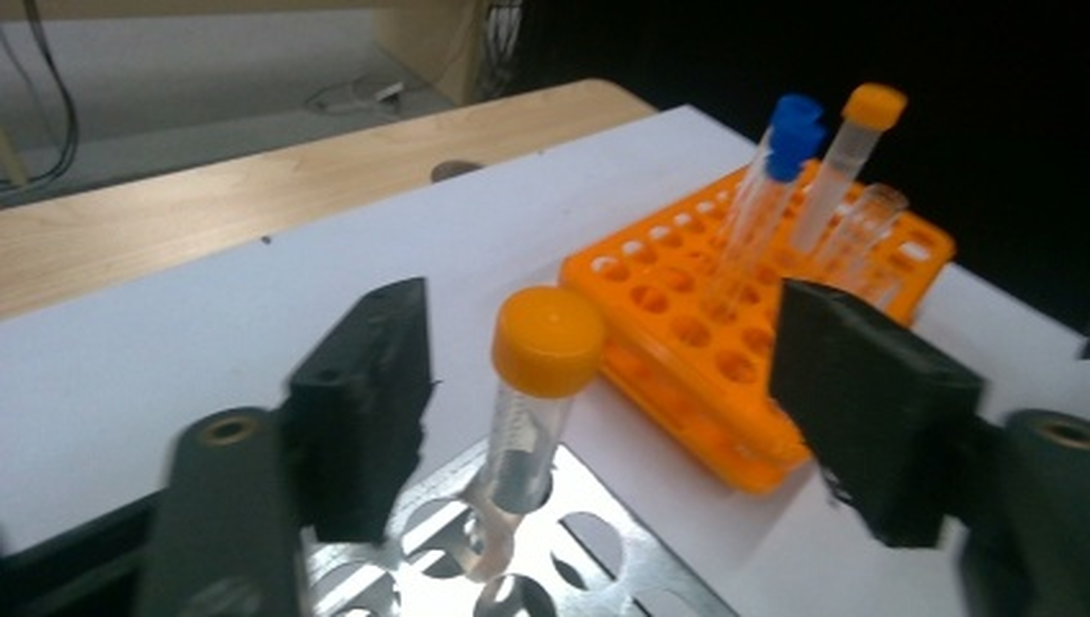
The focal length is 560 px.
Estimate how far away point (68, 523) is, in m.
0.175
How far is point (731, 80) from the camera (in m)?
1.113
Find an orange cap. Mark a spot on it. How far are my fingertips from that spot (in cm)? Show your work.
Where the fingertips would meet: pixel (594, 318), depth ≈ 11.2 cm
Orange cap: pixel (551, 327), depth ≈ 10.3 cm
Ahead = object depth - fingertip depth = 10.3 - 11.2 = -0.9 cm
Right of the fingertips ≈ -0.9 cm
Down from the fingertips ≈ 0.2 cm
Total distance = √(ahead² + right² + down²) = √((-0.9)² + (-0.9)² + 0.2²) = 1.3 cm
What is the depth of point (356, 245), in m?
0.294
